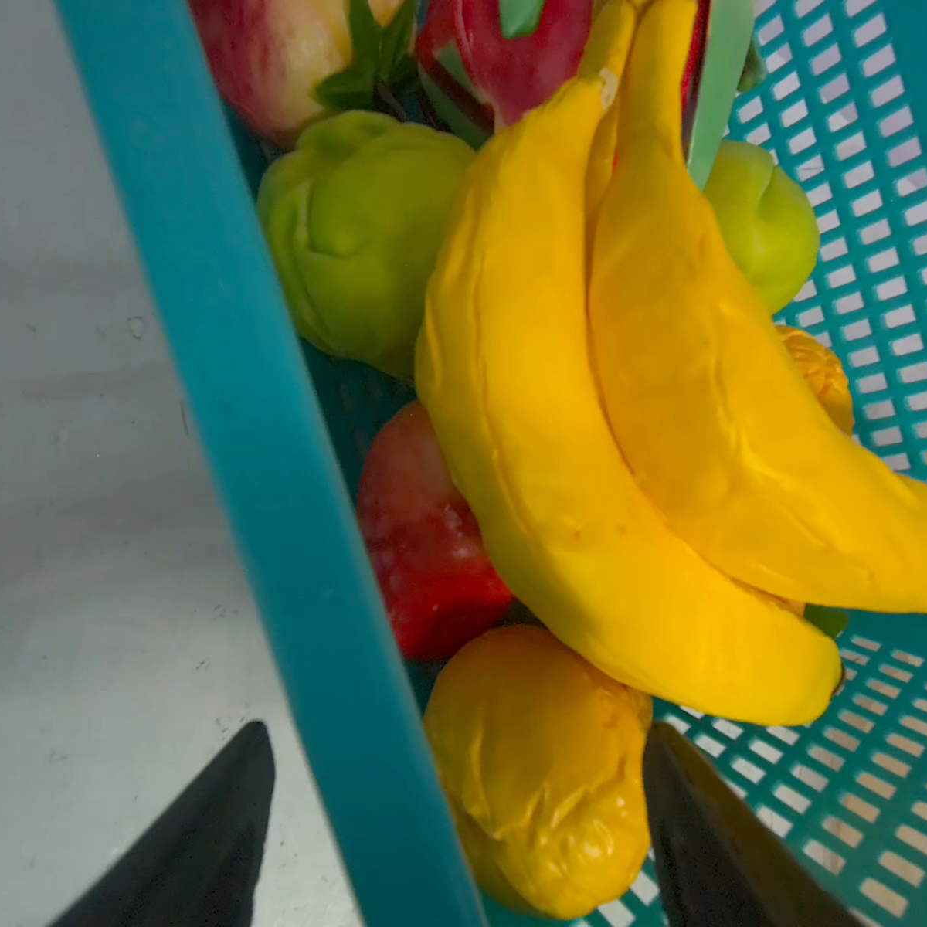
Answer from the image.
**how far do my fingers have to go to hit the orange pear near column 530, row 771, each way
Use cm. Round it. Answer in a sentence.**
Head 2 cm to the right, 2 cm down and 1 cm forward.

